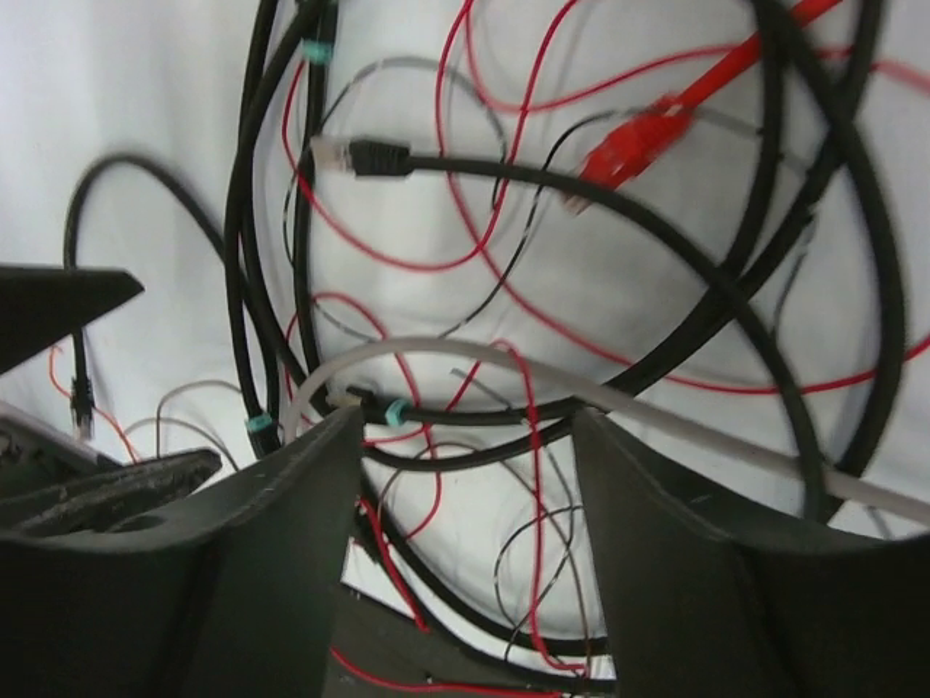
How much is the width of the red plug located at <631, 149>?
Best guess: 0.014m.
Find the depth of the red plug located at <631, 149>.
Its depth is about 0.165m.
